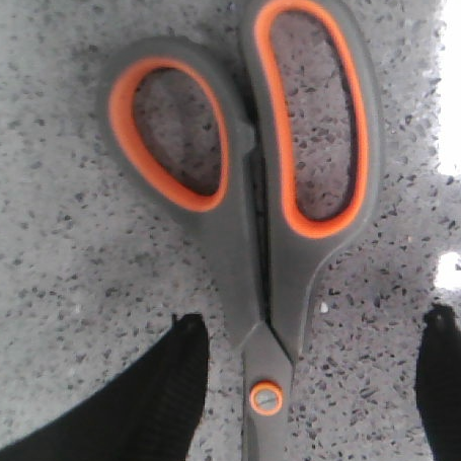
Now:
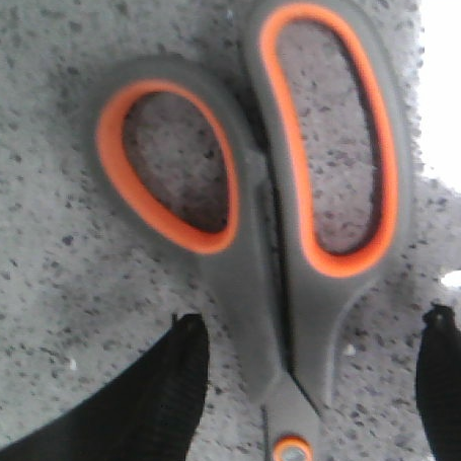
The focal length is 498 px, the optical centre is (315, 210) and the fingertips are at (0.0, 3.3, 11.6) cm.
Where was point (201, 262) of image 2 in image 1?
[194, 221]
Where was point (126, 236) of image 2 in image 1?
[130, 195]
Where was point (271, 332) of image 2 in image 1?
[252, 285]
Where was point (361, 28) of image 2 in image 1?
[343, 19]
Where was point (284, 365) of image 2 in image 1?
[262, 315]
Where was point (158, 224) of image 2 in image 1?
[159, 185]
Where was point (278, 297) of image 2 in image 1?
[260, 256]
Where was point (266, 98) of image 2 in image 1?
[258, 77]
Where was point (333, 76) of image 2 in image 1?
[320, 61]
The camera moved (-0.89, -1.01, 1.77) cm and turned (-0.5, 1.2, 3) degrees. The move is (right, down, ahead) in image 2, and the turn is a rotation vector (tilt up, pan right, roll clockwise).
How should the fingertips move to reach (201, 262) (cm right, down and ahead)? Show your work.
Same point in image 1: (194, 221)
Lens distortion: small
With the camera's turn undone = (194, 221) rotated by (0.5, -1.2, -3) degrees = (184, 223)
Disparity in y = 223 - 262 = -39 px
Pixels from centre = 223 - 210 = 13 px
Depth = (focal length × move down - pixels from centre × move ahead) / disparity = (498 × (-1.01) - 13 × 1.77) / (-39) = (-502.98 - 23.01) / (-39) = -525.99 / (-39) = 13.5 cm
Right of the camera = (x - centre x) × depth / focal length = (201 - 315) × 13.5 / 498 = -3.1 cm
Down from the camera = (y - centre y) × depth / focal length = (262 - 210) × 13.5 / 498 = 1.4 cm
From the fingertips = (right, down, depth) - fingertips = (-3.1, 1.4, 13.5) - (0.0, 3.3, 11.6) = (-3.1, -1.9, 1.9) cm
Between the fingers? no
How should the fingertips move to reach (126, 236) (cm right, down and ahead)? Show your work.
Same point in image 1: (130, 195)
Lens distortion: small
With the camera's turn undone = (130, 195) rotated by (0.5, -1.2, -3) degrees = (117, 201)
Disparity in y = 201 - 236 = -35 px
Pixels from centre = 201 - 210 = -9 px
Depth = (focal length × move down - pixels from centre × move ahead) / disparity = (498 × (-1.01) - (-9) × 1.77) / (-35) = (-502.98 - (-15.93)) / (-35) = -487.05 / (-35) = 13.9 cm
Right of the camera = (x - centre x) × depth / focal length = (126 - 315) × 13.9 / 498 = -5.3 cm
Down from the camera = (y - centre y) × depth / focal length = (236 - 210) × 13.9 / 498 = 0.7 cm
From the fingertips = (right, down, depth) - fingertips = (-5.3, 0.7, 13.9) - (0.0, 3.3, 11.6) = (-5.3, -2.6, 2.3) cm
Between the fingers? no
